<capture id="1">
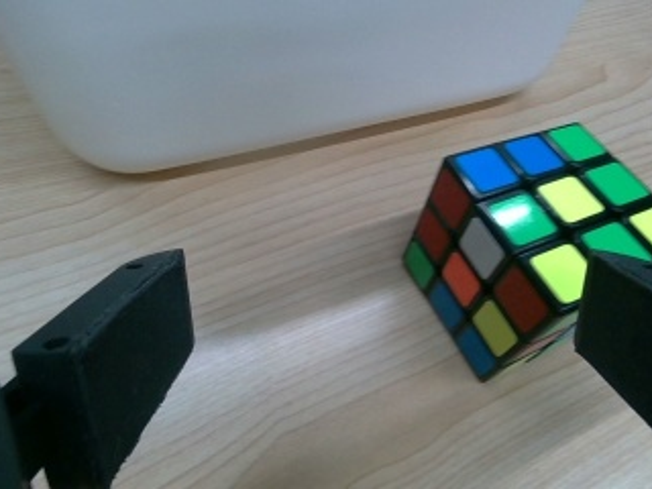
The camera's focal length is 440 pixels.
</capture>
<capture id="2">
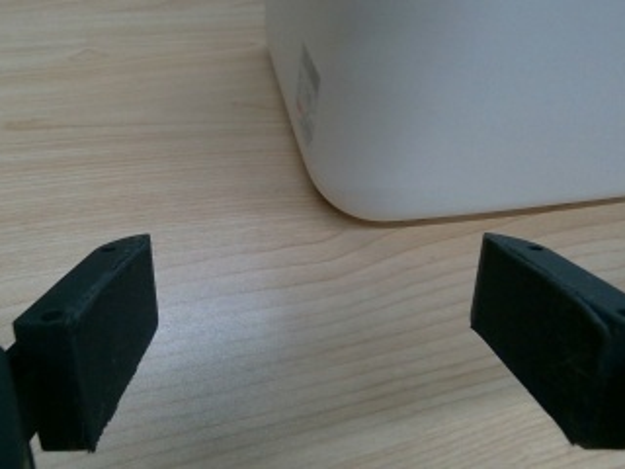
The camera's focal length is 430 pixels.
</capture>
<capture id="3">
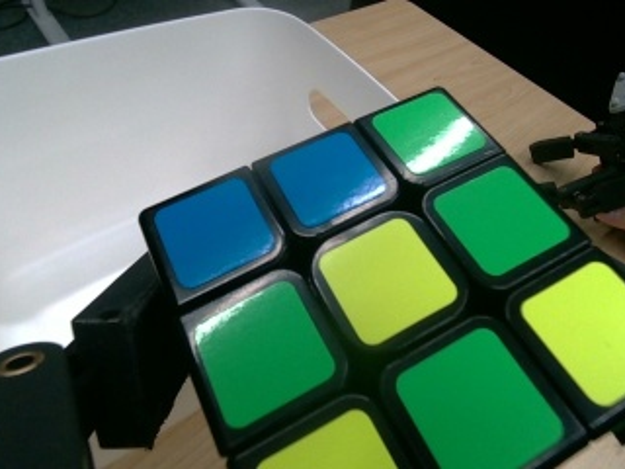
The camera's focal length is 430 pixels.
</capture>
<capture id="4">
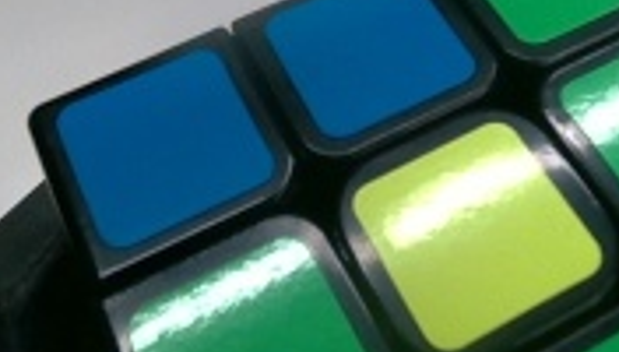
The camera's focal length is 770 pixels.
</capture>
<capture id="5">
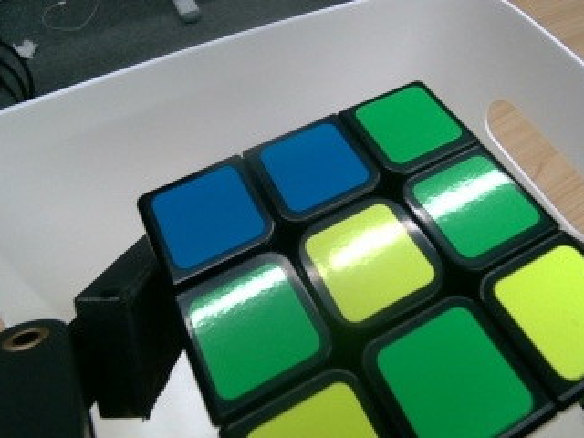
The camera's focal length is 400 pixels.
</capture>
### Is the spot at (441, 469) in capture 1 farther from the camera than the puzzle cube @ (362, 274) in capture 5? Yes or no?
Yes

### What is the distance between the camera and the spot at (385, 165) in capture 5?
Around 6.3 cm

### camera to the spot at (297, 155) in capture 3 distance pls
Around 6.6 cm

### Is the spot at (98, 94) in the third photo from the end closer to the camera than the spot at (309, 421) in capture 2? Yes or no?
No

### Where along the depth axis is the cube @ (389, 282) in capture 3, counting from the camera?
Around 5.7 cm

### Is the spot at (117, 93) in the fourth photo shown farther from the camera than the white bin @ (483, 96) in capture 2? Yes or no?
No

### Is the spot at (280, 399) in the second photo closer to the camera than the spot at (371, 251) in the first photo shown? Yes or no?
Yes

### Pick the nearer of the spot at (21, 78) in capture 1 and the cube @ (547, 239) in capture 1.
The cube @ (547, 239) in capture 1

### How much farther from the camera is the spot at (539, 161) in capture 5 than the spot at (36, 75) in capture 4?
8.8 cm

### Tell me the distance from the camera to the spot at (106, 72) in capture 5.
Around 132.7 cm

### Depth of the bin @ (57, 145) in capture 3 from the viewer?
Around 26.9 cm

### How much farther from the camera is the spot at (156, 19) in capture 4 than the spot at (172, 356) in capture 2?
7.8 cm

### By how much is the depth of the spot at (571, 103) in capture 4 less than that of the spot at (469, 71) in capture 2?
6.5 cm

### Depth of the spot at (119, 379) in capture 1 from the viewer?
Around 6.9 cm

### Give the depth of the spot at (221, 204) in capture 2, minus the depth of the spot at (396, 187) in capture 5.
13.0 cm

